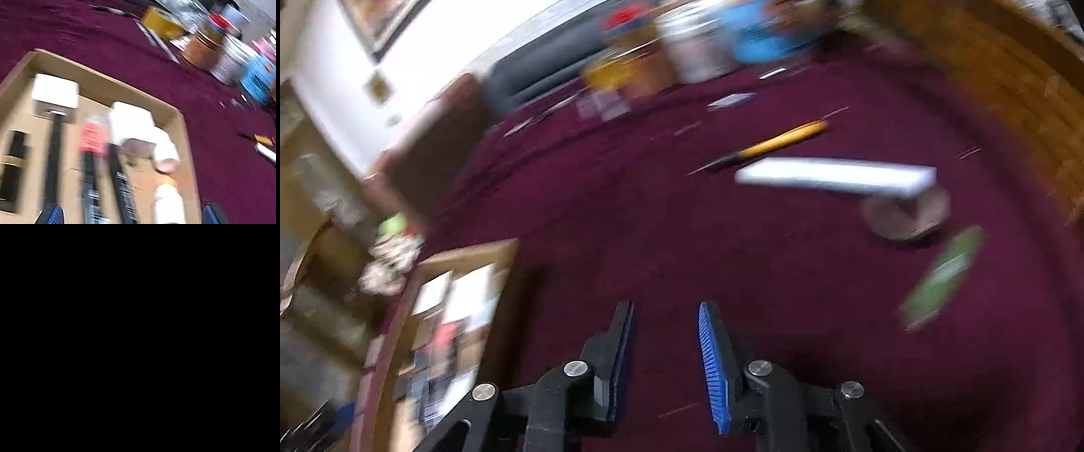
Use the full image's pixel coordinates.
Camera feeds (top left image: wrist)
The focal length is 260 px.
**Question:** What's the range from the camera to the cardboard tray at pixel 184,153, in inches?
**Answer:** The camera is 11.3 inches from the cardboard tray at pixel 184,153.

**Question:** Measure how far point 58,44 and point 245,122 are from each other. (Unit: inches)
**Answer:** 15.9 inches or so.

**Question:** Between point 58,44 and point 77,202, which is at greater depth?
**Answer:** Point 58,44.

**Question:** What's the distance to point 4,180 from the camera position, in inches?
**Answer:** About 6.8 inches.

**Question:** Is point 245,122 further back in the scene than point 87,82? True or false?
**Answer:** true

**Question:** Could you check if point 163,60 is closer to the camera than 12 inches? True or false?
**Answer:** false

**Question:** Estimate how far from the lens point 143,0 is. (Unit: inches)
**Answer:** Maybe 56.4 inches.

